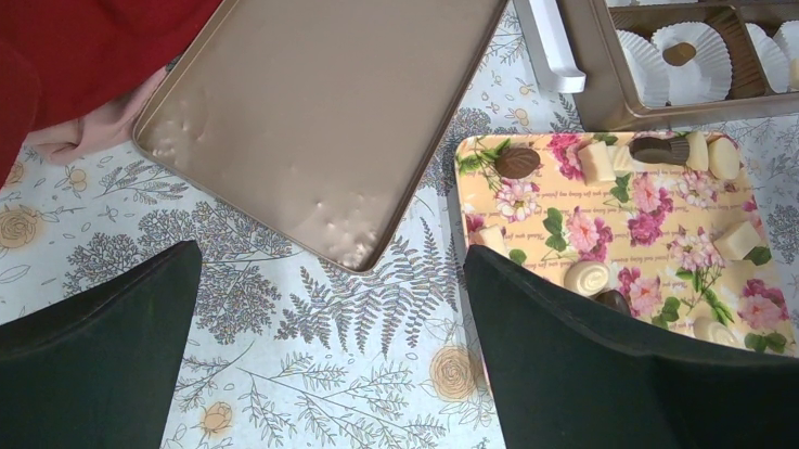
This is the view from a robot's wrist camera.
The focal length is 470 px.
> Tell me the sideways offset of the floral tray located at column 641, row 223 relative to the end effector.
It comes to 26.6 cm right.
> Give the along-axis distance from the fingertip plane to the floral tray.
16.0 cm or so.
